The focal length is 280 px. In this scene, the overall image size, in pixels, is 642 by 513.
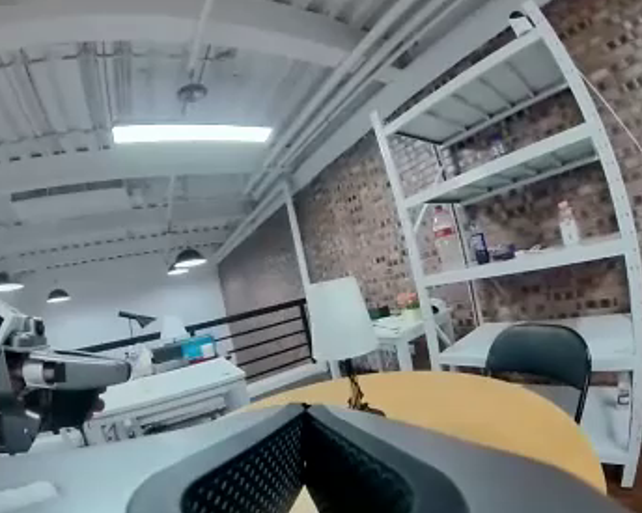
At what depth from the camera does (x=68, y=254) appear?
13.254ft

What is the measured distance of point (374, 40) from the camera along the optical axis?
1.598 m

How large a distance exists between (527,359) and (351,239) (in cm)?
212.2

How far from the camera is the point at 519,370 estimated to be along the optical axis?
89.7 centimetres

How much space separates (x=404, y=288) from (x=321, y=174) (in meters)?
1.591

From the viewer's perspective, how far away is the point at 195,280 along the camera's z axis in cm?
519.9

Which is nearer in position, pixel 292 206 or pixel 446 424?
pixel 446 424

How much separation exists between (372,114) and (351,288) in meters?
1.294

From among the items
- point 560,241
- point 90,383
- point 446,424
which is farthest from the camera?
point 560,241

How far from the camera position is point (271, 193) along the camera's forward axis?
3903mm

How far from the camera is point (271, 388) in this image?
9.594ft

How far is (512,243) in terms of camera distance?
1.571 metres

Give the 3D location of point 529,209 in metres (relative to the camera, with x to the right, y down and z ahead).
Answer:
(1.231, -0.287, 1.455)

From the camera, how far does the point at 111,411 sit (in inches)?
39.05

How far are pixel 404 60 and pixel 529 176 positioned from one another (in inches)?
53.40

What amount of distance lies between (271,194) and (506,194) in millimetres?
3044

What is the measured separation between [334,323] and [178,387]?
112.3cm

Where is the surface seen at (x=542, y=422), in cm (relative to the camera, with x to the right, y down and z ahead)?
(45.3, 33.1, 43.4)

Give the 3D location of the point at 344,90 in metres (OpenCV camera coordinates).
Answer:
(0.192, -1.348, 2.116)

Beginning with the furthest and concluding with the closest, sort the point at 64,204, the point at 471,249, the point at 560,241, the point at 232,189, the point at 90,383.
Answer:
the point at 232,189, the point at 64,204, the point at 471,249, the point at 560,241, the point at 90,383

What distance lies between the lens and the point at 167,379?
4.608 ft

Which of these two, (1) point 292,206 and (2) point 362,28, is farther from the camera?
(1) point 292,206

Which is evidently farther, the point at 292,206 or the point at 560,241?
the point at 292,206
